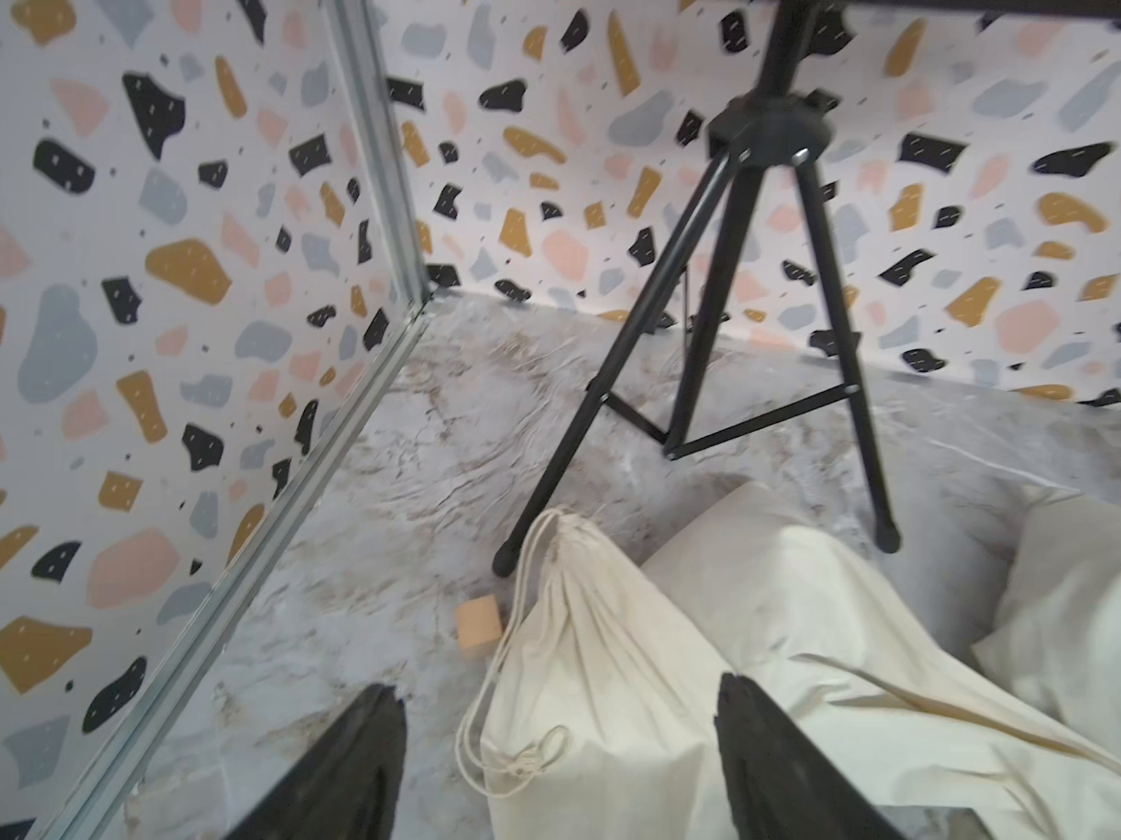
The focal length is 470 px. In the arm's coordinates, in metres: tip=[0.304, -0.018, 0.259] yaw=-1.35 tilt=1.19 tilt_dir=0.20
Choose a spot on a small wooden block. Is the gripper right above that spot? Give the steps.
Small wooden block: at (478, 614)
Where the gripper would land: (541, 810)
Gap right in the picture ≈ -0.046 m
Gap up in the picture ≈ 0.106 m
Picture right, in the arm's axes = (cos(yaw), sin(yaw)) = (cos(-1.35), sin(-1.35)) = (0.219, -0.976)
Picture up, in the arm's axes = (-sin(yaw), cos(yaw)) = (0.976, 0.219)
Move = gap right × picture right + gap up × picture up = -0.046 × (0.219, -0.976) + 0.106 × (0.976, 0.219) = (0.093, 0.068) m
New position = tip + move = (0.304, -0.018) + (0.093, 0.068) = (0.397, 0.050) m
Distance to move = √(0.093² + 0.068²) = 0.115 m
Lined up (within 0.02 m)? 0.115 ≥ 0.02, so no
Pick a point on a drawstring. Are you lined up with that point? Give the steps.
Drawstring: at (539, 754)
Where the gripper would land: (541, 810)
Gap right in the picture ≈ -0.002 m
Gap up in the picture ≈ 0.025 m
Picture right, in the arm's axes = (cos(yaw), sin(yaw)) = (cos(-1.35), sin(-1.35)) = (0.219, -0.976)
Picture up, in the arm's axes = (-sin(yaw), cos(yaw)) = (0.976, 0.219)
Move = gap right × picture right + gap up × picture up = -0.002 × (0.219, -0.976) + 0.025 × (0.976, 0.219) = (0.024, 0.007) m
New position = tip + move = (0.304, -0.018) + (0.024, 0.007) = (0.328, -0.011) m
Distance to move = √(0.024² + 0.007²) = 0.025 m
Lined up (within 0.02 m)? 0.025 ≥ 0.02, so no
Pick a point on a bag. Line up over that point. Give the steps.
Bag: at (600, 747)
Where the gripper would land: (541, 810)
Gap right in the picture ≈ 0.034 m
Gap up in the picture ≈ 0.028 m
Picture right, in the arm's axes = (cos(yaw), sin(yaw)) = (cos(-1.35), sin(-1.35)) = (0.219, -0.976)
Picture up, in the arm's axes = (-sin(yaw), cos(yaw)) = (0.976, 0.219)
Move = gap right × picture right + gap up × picture up = 0.034 × (0.219, -0.976) + 0.028 × (0.976, 0.219) = (0.035, -0.027) m
New position = tip + move = (0.304, -0.018) + (0.035, -0.027) = (0.339, -0.045) m
Distance to move = √(0.035² + (-0.027)²) = 0.044 m
Lined up before moving (within 0.02 m)? 0.044 ≥ 0.02, so no
